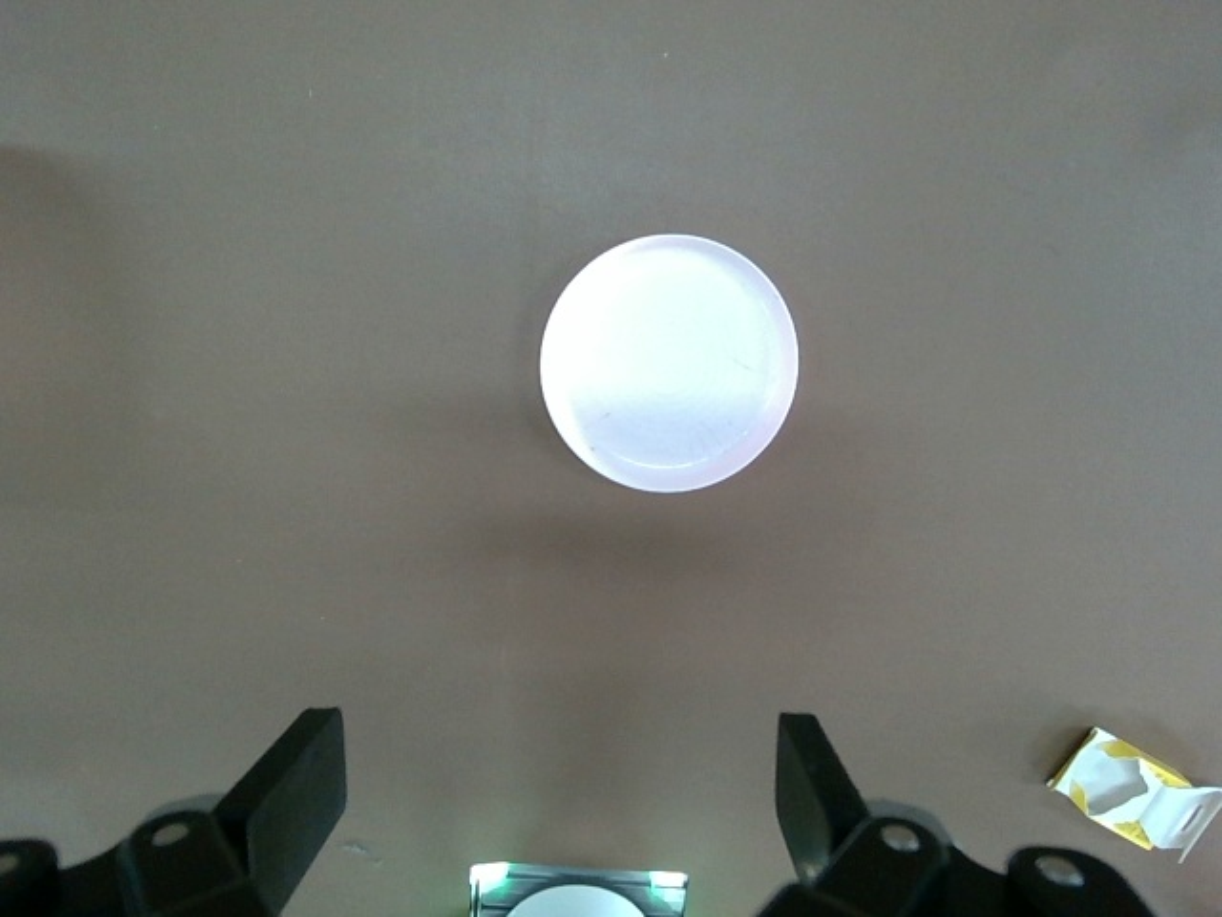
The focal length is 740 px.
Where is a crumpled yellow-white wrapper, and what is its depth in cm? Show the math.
Pixel: (1133, 788)
Edge pixels: (1115, 834), (1152, 759)
Apparent size = √((1152 - 1115)² + (834 - 759)²) = 84 px
Physical size ≈ 7.3 cm
Depth = focal length · physical size / apparent size = 740 · 7.3 / 84 = 64.3 cm
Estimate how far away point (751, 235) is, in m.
0.520
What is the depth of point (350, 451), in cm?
55.5
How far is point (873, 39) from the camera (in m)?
0.488
